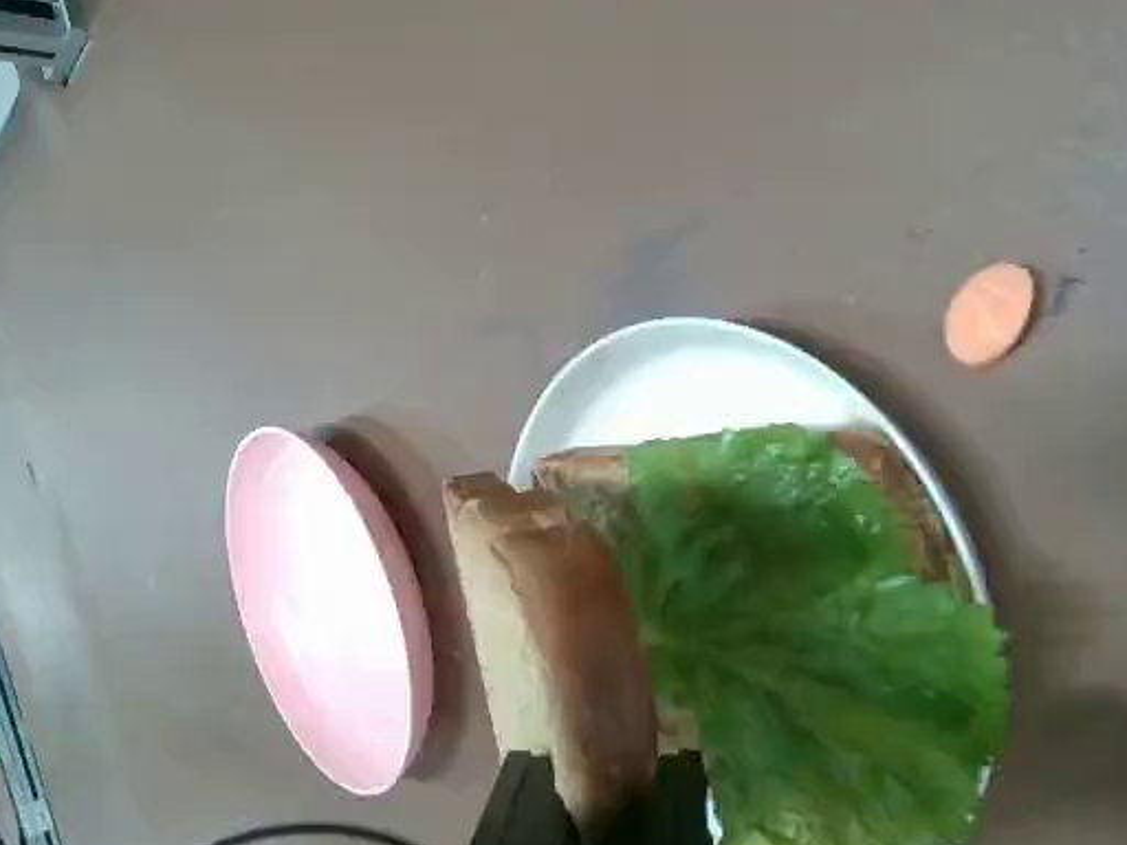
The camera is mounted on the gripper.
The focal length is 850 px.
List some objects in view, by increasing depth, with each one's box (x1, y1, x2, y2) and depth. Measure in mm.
1. white plate: [508, 317, 991, 605]; 260 mm
2. pink bowl: [225, 427, 431, 794]; 475 mm

